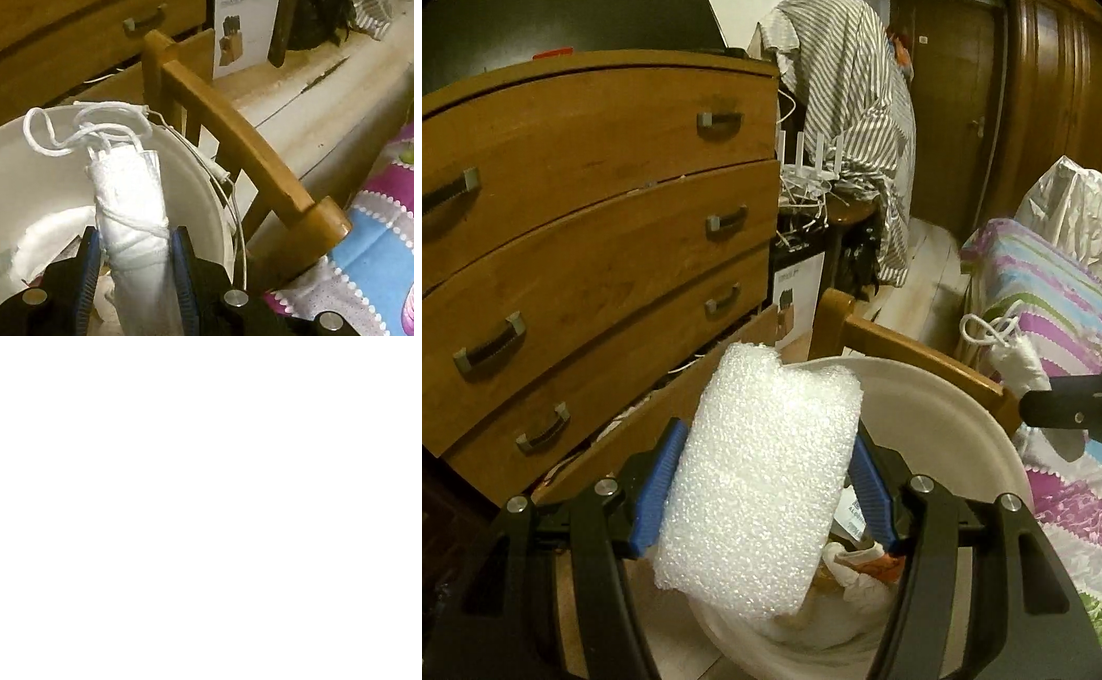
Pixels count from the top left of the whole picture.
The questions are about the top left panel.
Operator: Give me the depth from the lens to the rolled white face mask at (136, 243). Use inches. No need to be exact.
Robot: It's about 4in away.
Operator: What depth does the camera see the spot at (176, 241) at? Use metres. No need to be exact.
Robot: Roughly 0.11m from the viewpoint.
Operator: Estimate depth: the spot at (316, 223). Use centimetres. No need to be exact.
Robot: Roughly 21cm from the viewpoint.
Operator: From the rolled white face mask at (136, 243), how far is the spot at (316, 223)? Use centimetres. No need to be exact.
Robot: Somewhere around 14cm.
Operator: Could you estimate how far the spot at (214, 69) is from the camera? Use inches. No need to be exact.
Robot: About 37in.
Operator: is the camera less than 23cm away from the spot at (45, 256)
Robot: No.
